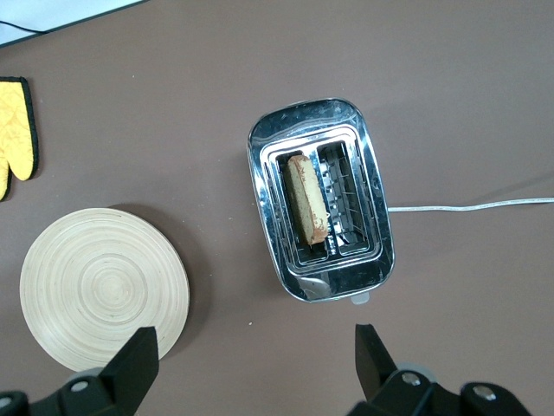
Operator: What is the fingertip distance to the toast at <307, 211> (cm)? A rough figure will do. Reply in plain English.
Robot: The gap from the gripper tips to the toast at <307, 211> is around 24 centimetres.
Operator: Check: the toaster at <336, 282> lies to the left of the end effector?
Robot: no
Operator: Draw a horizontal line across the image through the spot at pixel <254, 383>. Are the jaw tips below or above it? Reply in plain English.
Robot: The jaw tips appear above the spot at pixel <254, 383> in the image.
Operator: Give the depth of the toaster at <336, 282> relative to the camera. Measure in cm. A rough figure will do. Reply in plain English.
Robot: The distance from the camera to the toaster at <336, 282> is 42 centimetres.
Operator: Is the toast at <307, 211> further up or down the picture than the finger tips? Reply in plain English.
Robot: In the picture, the toast at <307, 211> appears further up.
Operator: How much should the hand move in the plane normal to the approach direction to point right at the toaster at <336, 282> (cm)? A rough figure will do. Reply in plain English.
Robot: To center the toaster at <336, 282> on the tool axis, the gripper moves 8 centimetres to the right and 6 centimetres down.
